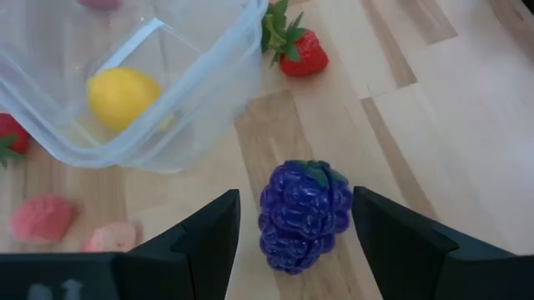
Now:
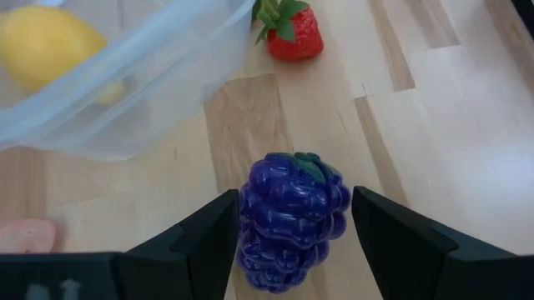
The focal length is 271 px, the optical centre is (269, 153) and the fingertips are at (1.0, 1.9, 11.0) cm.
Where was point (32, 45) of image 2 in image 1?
[111, 97]
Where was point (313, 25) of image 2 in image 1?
[314, 45]
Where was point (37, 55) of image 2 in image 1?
[114, 103]
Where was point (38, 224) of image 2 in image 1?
[123, 226]
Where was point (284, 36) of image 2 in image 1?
[292, 57]
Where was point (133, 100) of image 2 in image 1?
[182, 125]
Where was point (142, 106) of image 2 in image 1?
[188, 129]
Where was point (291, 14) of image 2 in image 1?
[295, 39]
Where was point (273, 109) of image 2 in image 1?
[291, 119]
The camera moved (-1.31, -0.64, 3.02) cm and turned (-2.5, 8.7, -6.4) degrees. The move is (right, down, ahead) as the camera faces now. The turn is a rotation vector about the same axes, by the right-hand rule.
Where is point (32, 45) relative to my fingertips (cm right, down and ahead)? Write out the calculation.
Match in image 1: (111, 97)
Lens distortion: small
With the camera's turn undone = (111, 97) rotated by (2.5, -8.7, 6.4) degrees = (57, 56)
Disparity in x = 57 − 32 = 25 px
Pixels from centre = 57 − 269 = -212 px
Depth = (focal length × move right − pixels from centre × move ahead) / disparity = (271 × (-1.31) − (-212) × 3.02) / 25 = (-355.01 − (-640.24)) / 25 = 285.23 / 25 = 11.4 cm
Right of the camera = (x − centre x) × depth / focal length = (32 − 269) × 11.4 / 271 = -10.0 cm
Down from the camera = (y − centre y) × depth / focal length = (45 − 153) × 11.4 / 271 = -4.5 cm
Offset = (right, down, depth) − fingertips = (-10.0, -4.5, 11.4) − (1.0, 1.9, 11.0) = (-11.0, -6.4, 0.4) cm
Is that point where the fingertips would close? no
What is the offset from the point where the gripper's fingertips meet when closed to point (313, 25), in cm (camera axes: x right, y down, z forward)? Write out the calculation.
Match in image 1: (314, 45)
Lens distortion: small
With the camera's turn undone = (314, 45) rotated by (2.5, -8.7, 6.4) degrees = (285, 36)
Disparity in x = 285 − 313 = -28 px
Pixels from centre = 285 − 269 = 16 px
Depth = (focal length × move right − pixels from centre × move ahead) / disparity = (271 × (-1.31) − 16 × 3.02) / (-28) = (-355.01 − 48.32) / (-28) = -403.33 / (-28) = 14.4 cm
Right of the camera = (x − centre x) × depth / focal length = (313 − 269) × 14.4 / 271 = 2.3 cm
Down from the camera = (y − centre y) × depth / focal length = (25 − 153) × 14.4 / 271 = -6.8 cm
Offset = (right, down, depth) − fingertips = (2.3, -6.8, 14.4) − (1.0, 1.9, 11.0) = (1.3, -8.7, 3.4) cm
Is that point where the fingertips would close? no
